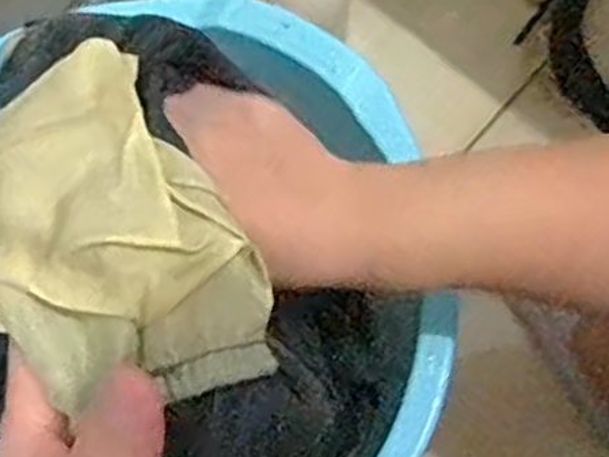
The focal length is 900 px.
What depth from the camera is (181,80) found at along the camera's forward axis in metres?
0.385

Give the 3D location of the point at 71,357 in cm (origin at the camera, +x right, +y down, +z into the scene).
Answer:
(-6.3, 3.5, 24.8)

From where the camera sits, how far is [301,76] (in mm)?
508

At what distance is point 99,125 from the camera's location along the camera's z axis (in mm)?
272

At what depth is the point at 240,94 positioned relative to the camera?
388mm

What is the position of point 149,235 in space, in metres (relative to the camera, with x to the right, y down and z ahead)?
(-0.043, 0.002, 0.250)

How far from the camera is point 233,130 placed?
380 mm

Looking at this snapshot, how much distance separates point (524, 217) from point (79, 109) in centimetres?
18.1

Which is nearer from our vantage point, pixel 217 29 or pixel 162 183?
pixel 162 183

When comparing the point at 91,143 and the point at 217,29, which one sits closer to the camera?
the point at 91,143

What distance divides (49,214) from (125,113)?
0.128 feet

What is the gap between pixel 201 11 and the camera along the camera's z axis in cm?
52.3

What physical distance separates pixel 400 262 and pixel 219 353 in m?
0.142

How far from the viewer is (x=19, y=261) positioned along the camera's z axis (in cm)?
25.0

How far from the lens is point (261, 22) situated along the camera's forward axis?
0.516m

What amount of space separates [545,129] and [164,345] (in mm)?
720

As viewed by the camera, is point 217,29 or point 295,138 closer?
point 295,138

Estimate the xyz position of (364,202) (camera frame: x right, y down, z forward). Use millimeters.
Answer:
(25, -11, 374)

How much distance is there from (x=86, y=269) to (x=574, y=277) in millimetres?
202

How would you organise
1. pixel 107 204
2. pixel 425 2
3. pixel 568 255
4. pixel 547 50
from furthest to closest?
pixel 425 2 → pixel 547 50 → pixel 568 255 → pixel 107 204

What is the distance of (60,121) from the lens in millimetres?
276

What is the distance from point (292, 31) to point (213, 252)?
0.936 feet

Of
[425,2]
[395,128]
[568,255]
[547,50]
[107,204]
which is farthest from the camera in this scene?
[425,2]
